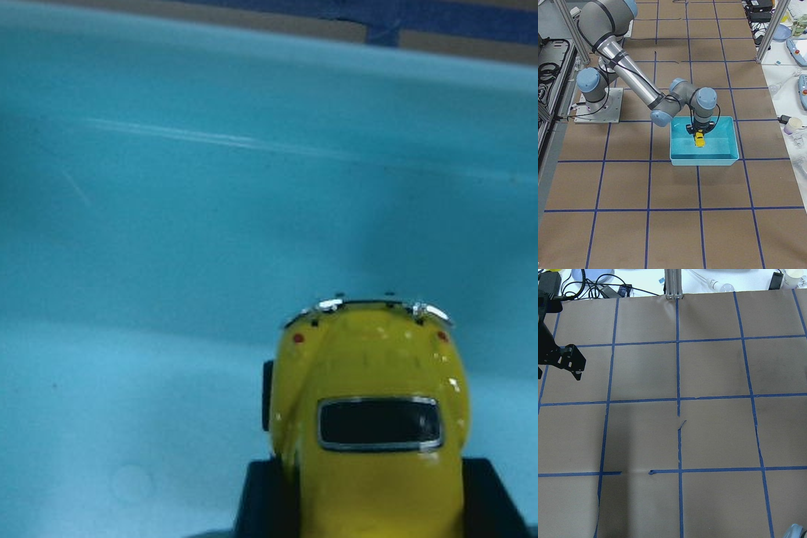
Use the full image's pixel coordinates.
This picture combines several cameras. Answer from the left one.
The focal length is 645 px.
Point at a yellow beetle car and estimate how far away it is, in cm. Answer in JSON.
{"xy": [374, 445], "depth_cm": 13.4}
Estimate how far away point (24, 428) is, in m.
0.207
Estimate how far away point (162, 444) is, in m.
0.208
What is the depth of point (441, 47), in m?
0.198
